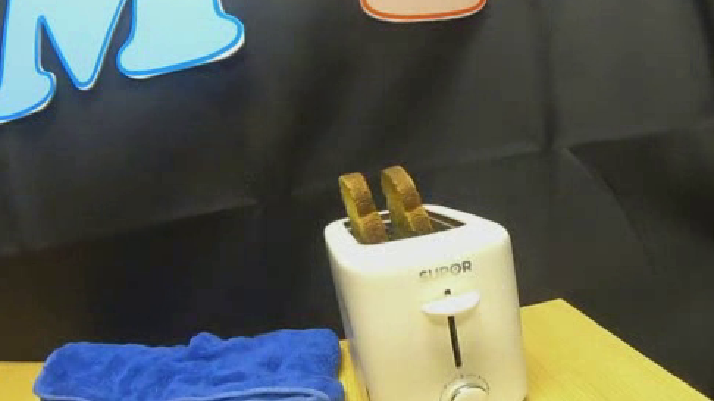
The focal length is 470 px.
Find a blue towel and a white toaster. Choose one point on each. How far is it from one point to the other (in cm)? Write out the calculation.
Blue towel: at (215, 388), depth ~ 36.5 cm
White toaster: at (425, 285), depth ~ 29.4 cm
Offset across the image ~ 21.8 cm
Depth offset = 36.5 - 29.4 = 7.1 cm
Total distance = sqrt(offset across the image**2 + depth offset**2) = sqrt(21.8**2 + 7.1**2) = 22.9 cm
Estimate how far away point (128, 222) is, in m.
0.453
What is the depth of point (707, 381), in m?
0.466
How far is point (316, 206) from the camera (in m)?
0.503
